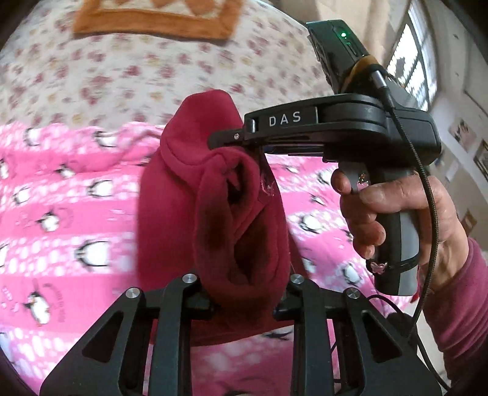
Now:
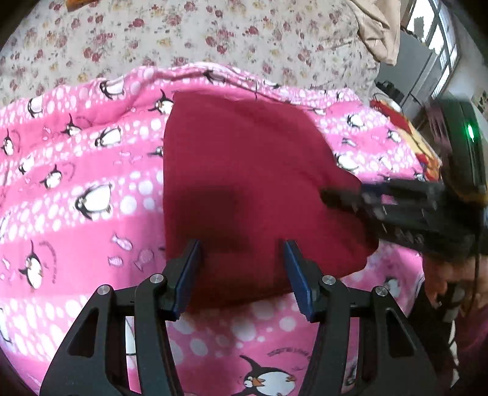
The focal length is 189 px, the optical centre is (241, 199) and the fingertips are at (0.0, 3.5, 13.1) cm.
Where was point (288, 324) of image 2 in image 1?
[254, 358]
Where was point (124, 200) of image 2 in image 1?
[120, 259]
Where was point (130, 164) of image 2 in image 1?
[123, 223]
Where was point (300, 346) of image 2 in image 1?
[265, 375]
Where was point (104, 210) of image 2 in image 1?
[102, 265]
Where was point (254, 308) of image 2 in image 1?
[228, 347]
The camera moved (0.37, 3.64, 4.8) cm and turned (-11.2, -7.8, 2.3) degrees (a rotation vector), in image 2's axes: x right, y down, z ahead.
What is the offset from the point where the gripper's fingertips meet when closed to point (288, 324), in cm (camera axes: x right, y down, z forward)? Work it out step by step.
Match in image 1: (254, 358)
Lens distortion: too large to triangulate
Depth by eye ≈ 12.7 cm
Right of the camera ≈ 3.9 cm
Down from the camera ≈ 10.3 cm
From the fingertips = (right, down, depth) − fingertips = (3.9, 10.3, 12.7) − (0.0, 3.5, 13.1) = (3.9, 6.8, -0.4) cm
Between the fingers? no
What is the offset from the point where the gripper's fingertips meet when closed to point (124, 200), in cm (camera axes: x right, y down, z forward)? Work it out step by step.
Match in image 1: (120, 259)
Lens distortion: too large to triangulate
Depth by eye ≈ 16.5 cm
Right of the camera ≈ -11.9 cm
Down from the camera ≈ 0.1 cm
From the fingertips = (right, down, depth) − fingertips = (-11.9, 0.1, 16.5) − (0.0, 3.5, 13.1) = (-11.9, -3.4, 3.4) cm
Between the fingers? no
